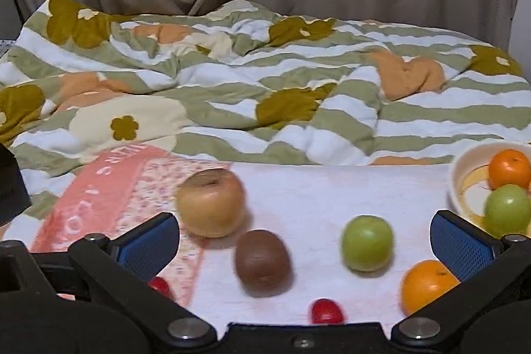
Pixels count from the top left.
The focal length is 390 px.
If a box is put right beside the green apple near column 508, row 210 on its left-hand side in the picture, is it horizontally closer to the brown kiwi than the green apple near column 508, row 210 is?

Yes

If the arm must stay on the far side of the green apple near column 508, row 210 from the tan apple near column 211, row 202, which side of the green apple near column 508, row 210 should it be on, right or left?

Right

